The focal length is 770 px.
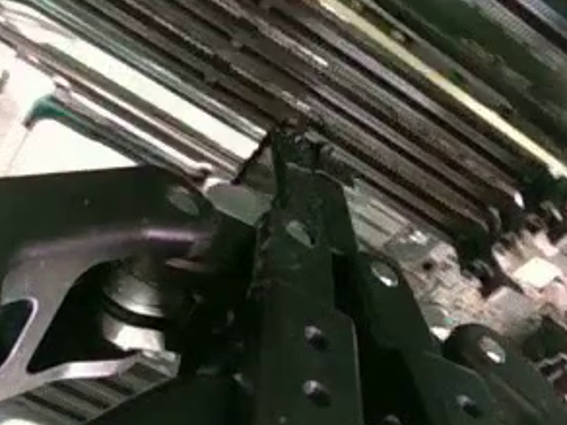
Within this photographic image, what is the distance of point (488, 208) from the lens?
176mm

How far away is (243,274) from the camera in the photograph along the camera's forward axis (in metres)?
0.114

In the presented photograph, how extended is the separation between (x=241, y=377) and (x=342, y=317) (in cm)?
1.8

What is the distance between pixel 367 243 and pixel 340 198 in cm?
5.0

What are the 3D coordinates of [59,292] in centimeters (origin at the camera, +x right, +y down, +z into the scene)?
(-2.8, 1.0, 9.3)

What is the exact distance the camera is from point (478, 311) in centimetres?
20.1

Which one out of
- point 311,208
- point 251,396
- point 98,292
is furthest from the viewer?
point 311,208

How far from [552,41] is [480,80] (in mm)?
19

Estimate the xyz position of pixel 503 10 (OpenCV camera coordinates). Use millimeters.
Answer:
(40, -37, 143)

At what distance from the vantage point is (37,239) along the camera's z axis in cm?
8.6

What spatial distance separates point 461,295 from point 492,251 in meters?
0.026

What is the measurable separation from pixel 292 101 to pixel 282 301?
0.256 ft

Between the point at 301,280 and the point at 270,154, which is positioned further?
the point at 270,154

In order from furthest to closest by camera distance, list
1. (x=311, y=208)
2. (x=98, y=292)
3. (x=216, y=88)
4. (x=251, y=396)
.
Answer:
(x=216, y=88) → (x=311, y=208) → (x=98, y=292) → (x=251, y=396)

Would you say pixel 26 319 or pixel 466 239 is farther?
pixel 466 239

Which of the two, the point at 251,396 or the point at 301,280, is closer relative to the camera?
the point at 251,396

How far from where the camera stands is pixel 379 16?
15.3 cm

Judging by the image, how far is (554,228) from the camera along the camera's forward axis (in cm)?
16.6

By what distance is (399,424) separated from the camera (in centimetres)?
9.5

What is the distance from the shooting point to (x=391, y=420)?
3.80 inches

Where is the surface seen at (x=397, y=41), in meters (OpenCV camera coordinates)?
(0.023, -0.034, 0.156)

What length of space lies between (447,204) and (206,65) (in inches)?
2.50

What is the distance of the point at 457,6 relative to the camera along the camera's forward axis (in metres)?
0.152
